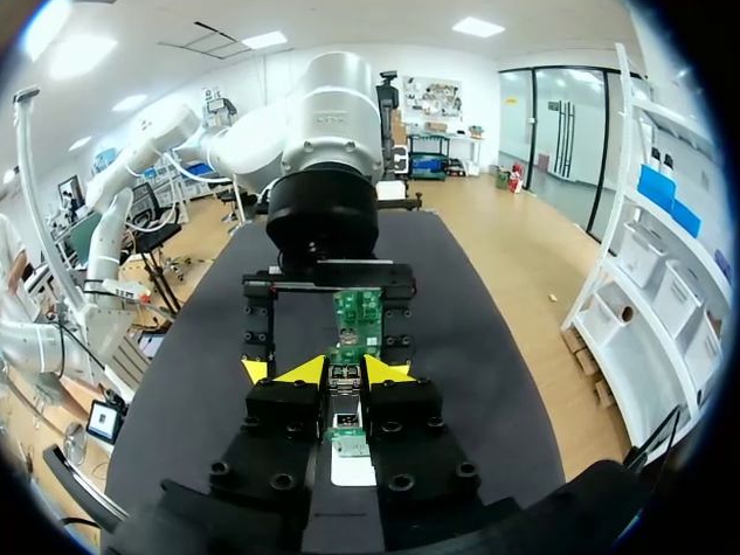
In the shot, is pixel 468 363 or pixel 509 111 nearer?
pixel 468 363

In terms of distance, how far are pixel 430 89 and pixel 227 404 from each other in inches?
176.89

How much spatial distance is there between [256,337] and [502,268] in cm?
194.4

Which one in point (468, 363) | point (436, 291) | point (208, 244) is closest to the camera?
point (468, 363)

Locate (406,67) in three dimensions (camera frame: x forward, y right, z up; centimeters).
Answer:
(284.0, 64.9, 333.6)

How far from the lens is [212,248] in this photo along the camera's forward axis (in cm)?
217.9

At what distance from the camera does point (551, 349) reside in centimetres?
111.3

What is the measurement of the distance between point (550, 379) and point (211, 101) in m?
4.931

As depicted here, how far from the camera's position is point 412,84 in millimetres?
3044

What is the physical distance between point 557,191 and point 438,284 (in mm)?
3978

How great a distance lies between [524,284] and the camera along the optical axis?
1.583 metres

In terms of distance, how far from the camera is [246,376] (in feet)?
1.089

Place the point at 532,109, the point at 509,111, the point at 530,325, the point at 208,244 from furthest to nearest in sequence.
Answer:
1. the point at 509,111
2. the point at 532,109
3. the point at 208,244
4. the point at 530,325

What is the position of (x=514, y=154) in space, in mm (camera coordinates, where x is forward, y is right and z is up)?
(3541, 2696, 2198)

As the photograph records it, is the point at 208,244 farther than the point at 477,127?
No

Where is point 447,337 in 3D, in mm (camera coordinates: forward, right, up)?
(393, 130, -100)

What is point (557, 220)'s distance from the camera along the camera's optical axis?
8.157 ft

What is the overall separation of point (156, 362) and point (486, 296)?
26.72 inches

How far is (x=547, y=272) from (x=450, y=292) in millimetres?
1779

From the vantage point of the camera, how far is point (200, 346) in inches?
14.60

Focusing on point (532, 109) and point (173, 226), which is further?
point (532, 109)

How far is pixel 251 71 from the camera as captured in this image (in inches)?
96.02

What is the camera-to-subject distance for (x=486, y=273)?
170.0 cm
